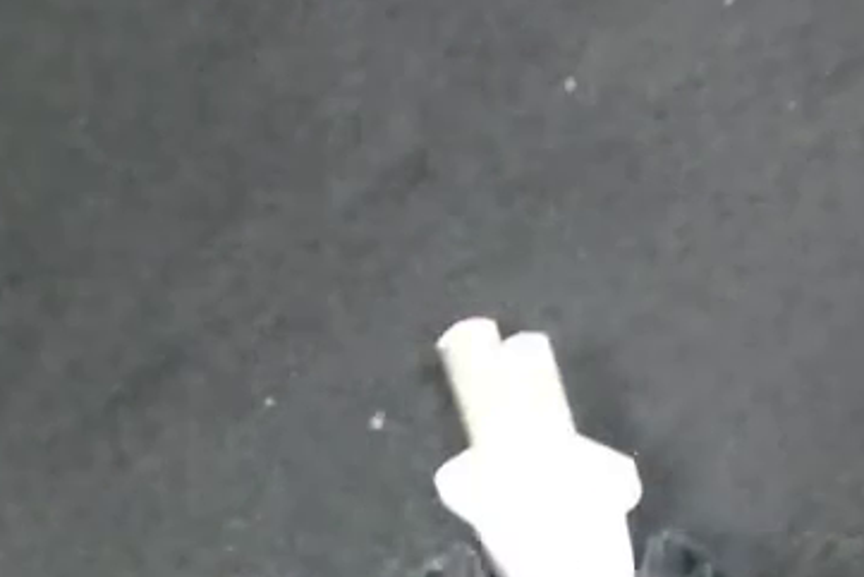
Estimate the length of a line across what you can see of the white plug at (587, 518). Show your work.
Real size ≈ 1.9 cm
Edges: (496, 573), (640, 488)
Size in pixels = √((640 − 496)² + (573 − 488)²) = 167 px
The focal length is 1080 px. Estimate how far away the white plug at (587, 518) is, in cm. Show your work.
Depth = focal length × real size / size in pixels = 1080 × 1.9 / 167 = 12.3 cm
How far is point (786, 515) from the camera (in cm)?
13.4
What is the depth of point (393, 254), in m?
0.117
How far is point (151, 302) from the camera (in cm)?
11.5
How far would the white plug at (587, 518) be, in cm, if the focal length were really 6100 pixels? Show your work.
Depth = focal length × real size / size in pixels = 6100 × 1.9 / 167 = 69.4 cm
